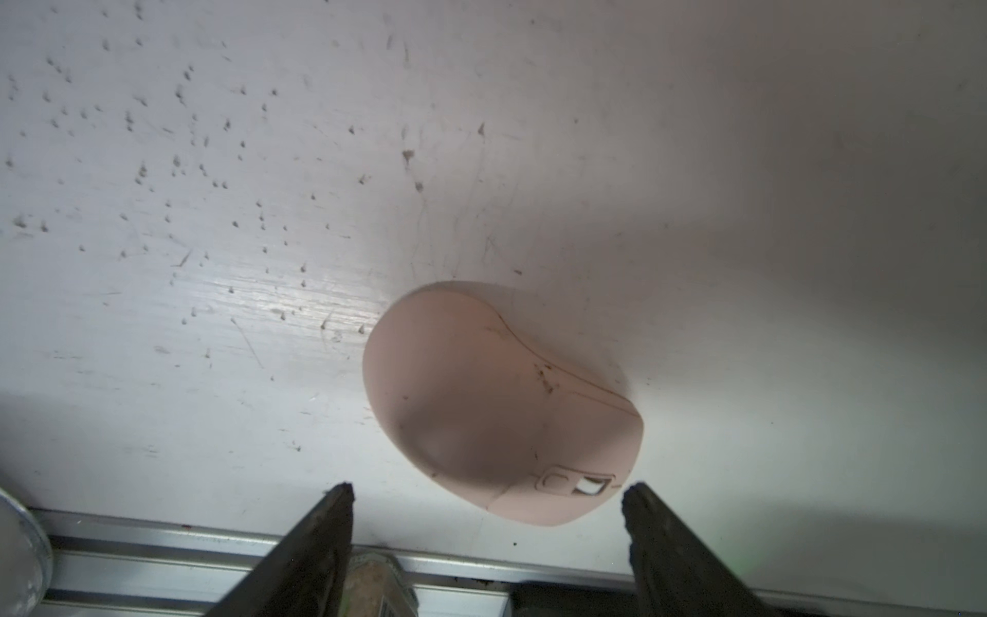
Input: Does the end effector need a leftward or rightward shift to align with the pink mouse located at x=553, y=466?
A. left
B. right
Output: B. right
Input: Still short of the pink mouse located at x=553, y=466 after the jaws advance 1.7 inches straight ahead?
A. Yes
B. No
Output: B. No
